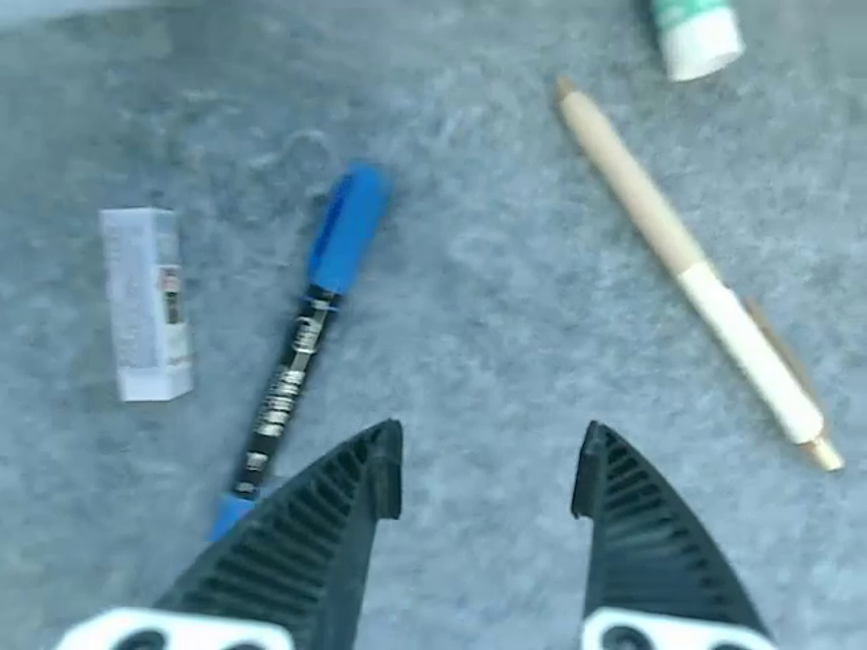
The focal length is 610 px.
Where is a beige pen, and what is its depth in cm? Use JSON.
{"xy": [691, 291], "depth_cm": 18.7}
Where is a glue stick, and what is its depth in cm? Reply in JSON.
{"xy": [694, 29], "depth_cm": 17.4}
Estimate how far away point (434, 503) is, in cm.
20.4
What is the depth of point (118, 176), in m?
0.20
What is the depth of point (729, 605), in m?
0.08
